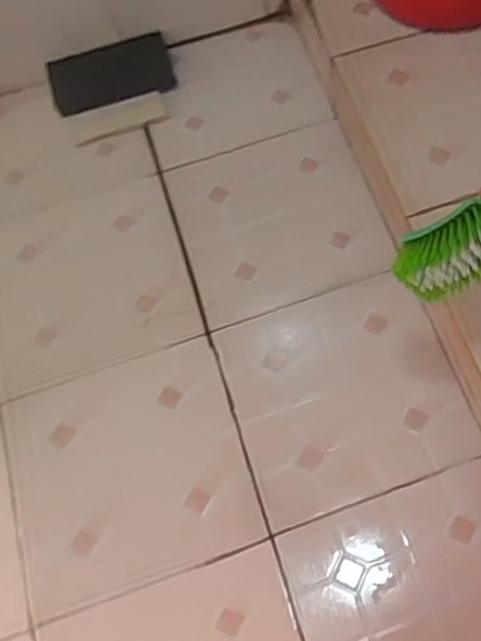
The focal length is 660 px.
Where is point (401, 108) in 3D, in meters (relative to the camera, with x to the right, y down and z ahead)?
(0.230, -0.297, 0.906)

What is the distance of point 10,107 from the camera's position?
122.2 cm

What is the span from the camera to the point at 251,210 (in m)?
1.04

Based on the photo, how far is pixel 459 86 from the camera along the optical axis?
909mm

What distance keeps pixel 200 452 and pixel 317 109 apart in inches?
22.91

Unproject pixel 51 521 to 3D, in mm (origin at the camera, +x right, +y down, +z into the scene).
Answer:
(-231, 257, 887)

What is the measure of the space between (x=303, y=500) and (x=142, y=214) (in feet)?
1.68

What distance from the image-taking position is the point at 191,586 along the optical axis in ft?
2.70

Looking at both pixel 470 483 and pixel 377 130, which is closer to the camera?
pixel 470 483

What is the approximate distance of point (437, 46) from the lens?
943 mm

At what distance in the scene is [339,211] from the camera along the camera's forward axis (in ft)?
3.33

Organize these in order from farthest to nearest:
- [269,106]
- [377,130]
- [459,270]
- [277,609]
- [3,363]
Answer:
[269,106], [3,363], [377,130], [277,609], [459,270]

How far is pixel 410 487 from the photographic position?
0.81 metres

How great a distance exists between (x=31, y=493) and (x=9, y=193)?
1.625 ft

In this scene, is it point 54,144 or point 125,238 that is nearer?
point 125,238

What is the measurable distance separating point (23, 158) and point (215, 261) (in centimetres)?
38.5

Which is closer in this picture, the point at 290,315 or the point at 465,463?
the point at 465,463

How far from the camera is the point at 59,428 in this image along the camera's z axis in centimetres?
94.0

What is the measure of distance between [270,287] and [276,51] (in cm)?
44.7

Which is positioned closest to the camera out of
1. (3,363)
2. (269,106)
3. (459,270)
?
(459,270)

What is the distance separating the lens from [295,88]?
1105 millimetres

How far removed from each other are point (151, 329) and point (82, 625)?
0.39 metres

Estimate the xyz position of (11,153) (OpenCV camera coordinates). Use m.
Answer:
(-0.359, -0.271, 1.170)
